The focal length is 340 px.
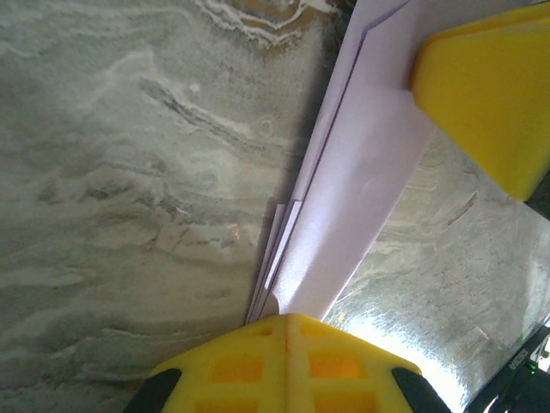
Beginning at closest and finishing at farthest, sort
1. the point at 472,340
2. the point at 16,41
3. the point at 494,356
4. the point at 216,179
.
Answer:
1. the point at 16,41
2. the point at 216,179
3. the point at 472,340
4. the point at 494,356

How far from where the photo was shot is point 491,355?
28.1cm

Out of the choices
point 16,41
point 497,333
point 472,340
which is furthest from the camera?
point 497,333

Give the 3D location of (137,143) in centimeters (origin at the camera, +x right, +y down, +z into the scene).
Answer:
(-2.3, -1.1, 5.5)

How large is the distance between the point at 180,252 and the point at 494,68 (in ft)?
0.248

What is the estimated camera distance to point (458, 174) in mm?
133

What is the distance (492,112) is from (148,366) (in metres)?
0.092

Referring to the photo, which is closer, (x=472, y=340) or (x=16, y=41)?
(x=16, y=41)

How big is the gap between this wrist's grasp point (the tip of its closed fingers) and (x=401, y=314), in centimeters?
7.1

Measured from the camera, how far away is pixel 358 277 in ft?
0.363

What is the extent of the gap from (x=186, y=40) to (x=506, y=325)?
13.04 inches

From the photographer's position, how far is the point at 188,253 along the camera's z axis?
0.068 metres

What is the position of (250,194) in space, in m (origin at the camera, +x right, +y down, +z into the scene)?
(-0.006, -0.003, 0.073)

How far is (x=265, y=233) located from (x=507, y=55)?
63 mm

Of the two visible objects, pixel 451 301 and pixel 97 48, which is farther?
pixel 451 301

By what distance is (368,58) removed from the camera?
7.9 centimetres

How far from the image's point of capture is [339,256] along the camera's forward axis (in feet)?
0.325

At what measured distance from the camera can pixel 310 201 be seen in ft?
0.273

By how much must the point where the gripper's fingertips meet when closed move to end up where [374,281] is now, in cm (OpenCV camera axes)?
(3.2, -0.9, 2.5)

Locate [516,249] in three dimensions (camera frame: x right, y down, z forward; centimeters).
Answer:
(15.9, 2.8, 22.4)

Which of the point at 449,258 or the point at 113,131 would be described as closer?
the point at 113,131

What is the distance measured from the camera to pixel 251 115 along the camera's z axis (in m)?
0.067

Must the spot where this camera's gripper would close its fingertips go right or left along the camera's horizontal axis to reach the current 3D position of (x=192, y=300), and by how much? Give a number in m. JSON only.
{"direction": "left", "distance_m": 0.020}

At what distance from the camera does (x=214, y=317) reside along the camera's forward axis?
0.255 ft

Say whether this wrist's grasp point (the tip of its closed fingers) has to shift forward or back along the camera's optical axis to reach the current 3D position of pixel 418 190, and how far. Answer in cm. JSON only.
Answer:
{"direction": "forward", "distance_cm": 2.5}
